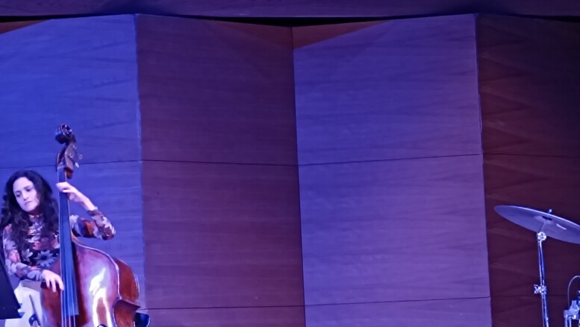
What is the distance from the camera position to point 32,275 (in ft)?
18.4

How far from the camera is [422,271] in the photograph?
731 cm

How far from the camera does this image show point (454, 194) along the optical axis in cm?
734

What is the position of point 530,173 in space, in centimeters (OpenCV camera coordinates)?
(148, 6, 750)

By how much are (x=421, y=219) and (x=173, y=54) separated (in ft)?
5.92

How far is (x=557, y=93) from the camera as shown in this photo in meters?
7.72

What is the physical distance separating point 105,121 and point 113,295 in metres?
1.85

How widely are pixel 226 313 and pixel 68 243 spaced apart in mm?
1825

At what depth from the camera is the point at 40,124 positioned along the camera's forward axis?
277 inches

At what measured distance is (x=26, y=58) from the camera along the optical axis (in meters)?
7.12

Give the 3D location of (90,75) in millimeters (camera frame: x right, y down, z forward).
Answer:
(-1178, -521, 7073)

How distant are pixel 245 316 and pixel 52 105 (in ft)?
5.59

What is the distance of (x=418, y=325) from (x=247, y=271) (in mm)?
1085

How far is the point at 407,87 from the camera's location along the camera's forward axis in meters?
7.51

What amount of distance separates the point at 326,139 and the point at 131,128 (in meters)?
1.27

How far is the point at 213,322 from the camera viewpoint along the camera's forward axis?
705 centimetres

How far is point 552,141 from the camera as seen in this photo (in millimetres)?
7619

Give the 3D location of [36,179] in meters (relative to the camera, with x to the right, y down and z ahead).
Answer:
(-1.24, 0.08, 5.84)
